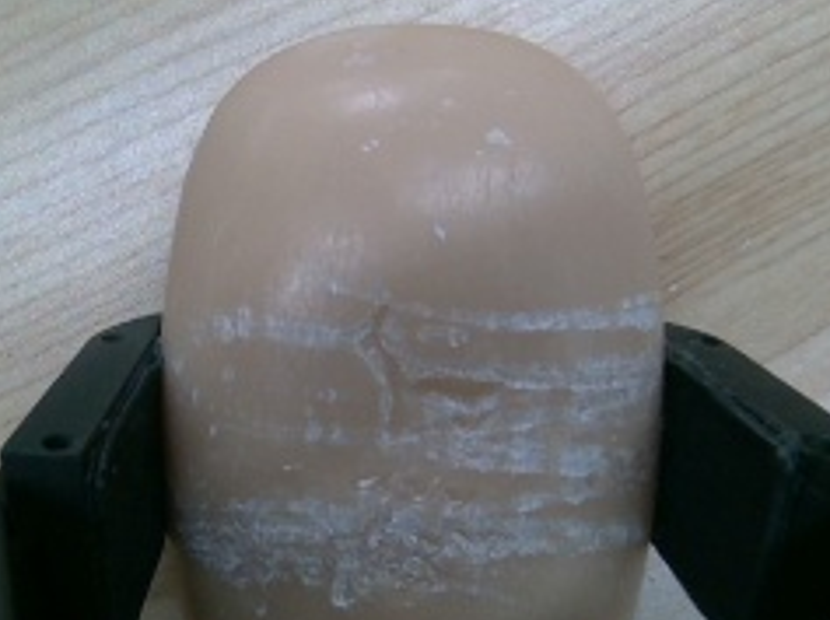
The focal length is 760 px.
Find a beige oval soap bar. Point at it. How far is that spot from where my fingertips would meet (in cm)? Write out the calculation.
Where the fingertips would meet: at (387, 411), depth ≈ 11.4 cm
Beige oval soap bar: at (411, 327), depth ≈ 7.2 cm
Forward = object depth − fingertip depth = 7.2 − 11.4 = -4.2 cm
Right of the fingertips ≈ -0.1 cm
Down from the fingertips ≈ -1.1 cm
Straight-line distance = √(forward² + right² + down²) = √((-4.2)² + (-0.1)² + (-1.1)²) = 4.3 cm
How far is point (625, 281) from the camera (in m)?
0.076
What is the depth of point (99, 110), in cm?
10.1
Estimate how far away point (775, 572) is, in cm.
6.9
